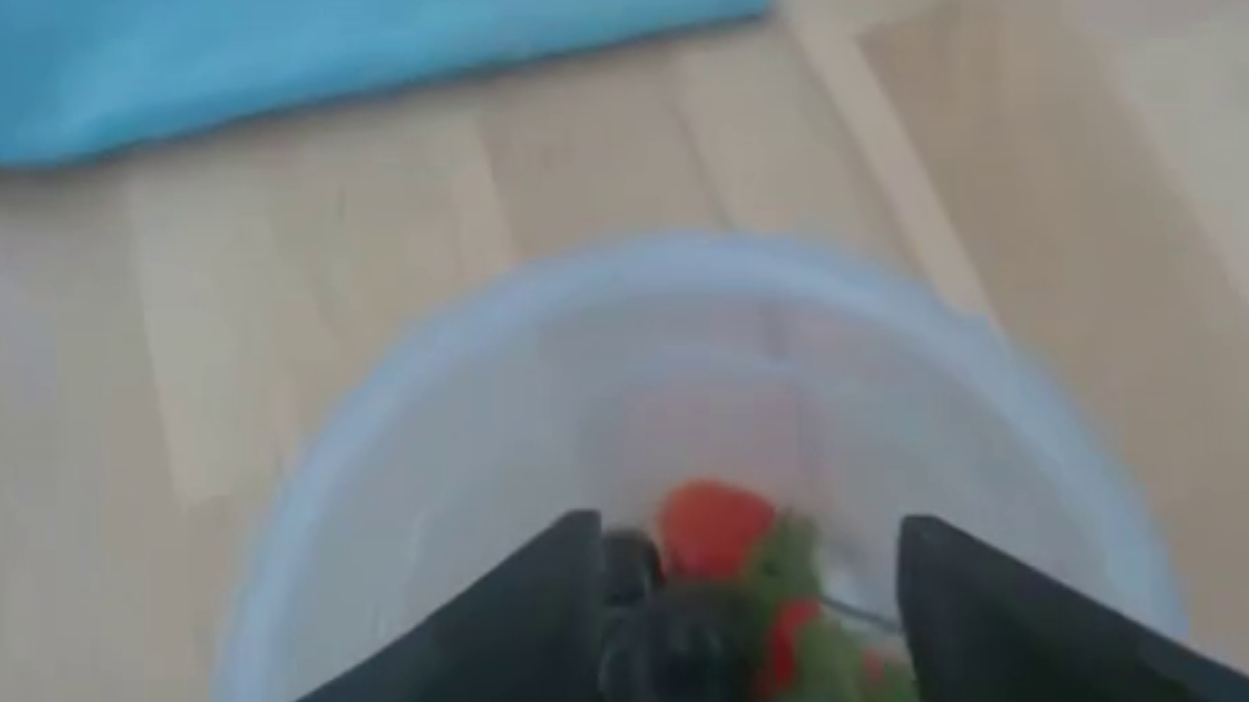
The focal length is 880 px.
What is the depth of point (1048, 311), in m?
0.179
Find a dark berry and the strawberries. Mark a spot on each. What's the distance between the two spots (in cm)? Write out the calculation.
Dark berry: at (687, 654), depth ≈ 14.0 cm
Strawberries: at (717, 529), depth ≈ 15.8 cm
Offset in the image plane ≈ 1.9 cm
Depth offset = 15.8 − 14.0 = 1.8 cm
Straight-line distance = √(offset in the image plane² + depth offset²) = √(1.9² + 1.8²) = 2.6 cm
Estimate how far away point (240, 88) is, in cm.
20.2
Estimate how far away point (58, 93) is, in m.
0.203
